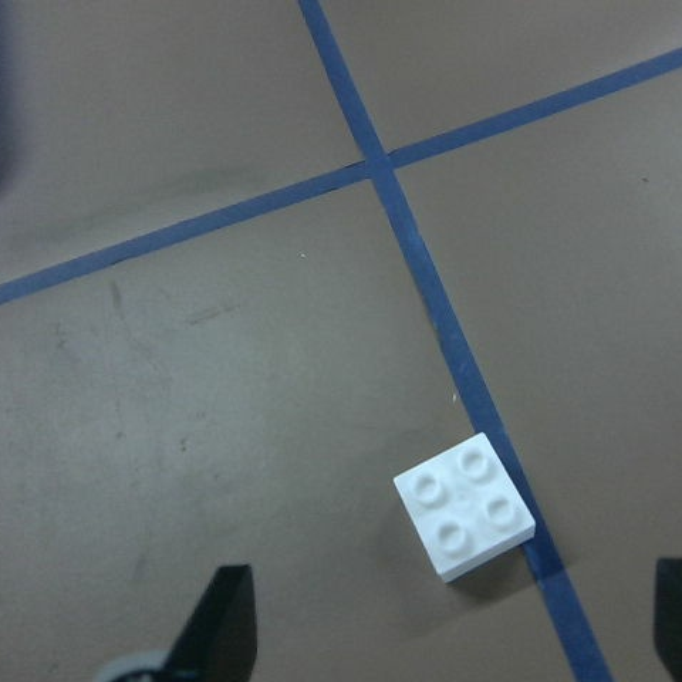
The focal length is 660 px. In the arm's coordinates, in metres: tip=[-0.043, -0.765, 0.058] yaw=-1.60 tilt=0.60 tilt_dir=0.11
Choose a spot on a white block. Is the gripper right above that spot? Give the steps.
White block: at (471, 515)
Going straight down, the gripper lands at: (458, 606)
Error right in the image ≈ 0.006 m
Error up in the image ≈ 0.022 m
Image right, in the arm's axes = (cos(yaw), sin(yaw)) = (cos(-1.60), sin(-1.60)) = (-0.029, -1.000)
Image up, in the arm's axes = (-sin(yaw), cos(yaw)) = (1.000, -0.029)
Move = error right × image right + error up × image up = 0.006 × (-0.029, -1.000) + 0.022 × (1.000, -0.029) = (0.022, -0.007) m
New position = tip + move = (-0.043, -0.765) + (0.022, -0.007) = (-0.021, -0.772) m
Length of the move = √(0.022² + (-0.007)²) = 0.023 m
Lined up (within 0.02 m)? 0.023 ≥ 0.02, so no
